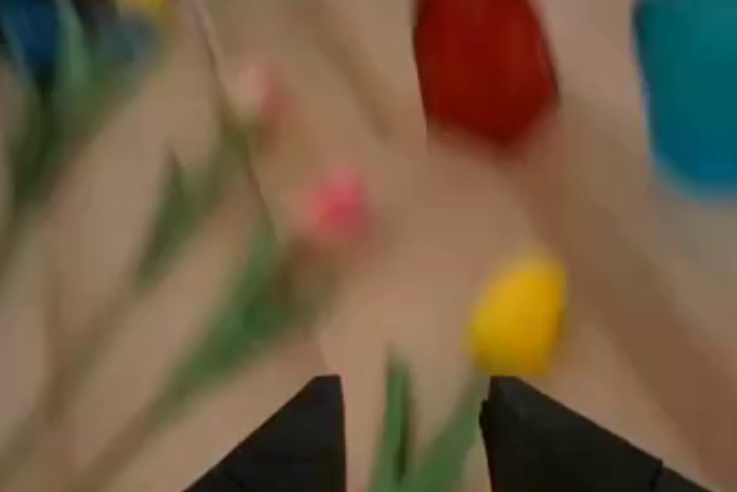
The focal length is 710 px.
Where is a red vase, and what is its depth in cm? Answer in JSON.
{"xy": [486, 71], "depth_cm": 31.8}
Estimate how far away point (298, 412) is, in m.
0.089
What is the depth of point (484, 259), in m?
0.308
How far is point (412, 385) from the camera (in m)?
0.286
